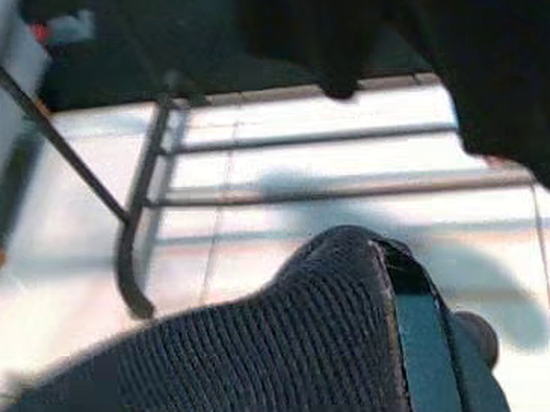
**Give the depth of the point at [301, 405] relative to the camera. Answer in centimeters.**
It's roughly 6.5cm from the lens.

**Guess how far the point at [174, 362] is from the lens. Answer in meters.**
The depth is 0.072m.

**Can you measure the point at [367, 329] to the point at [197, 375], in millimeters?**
Straight line: 20mm.

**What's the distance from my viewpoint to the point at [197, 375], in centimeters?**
I'd say 7.0cm.

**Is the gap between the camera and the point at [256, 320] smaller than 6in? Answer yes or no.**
yes

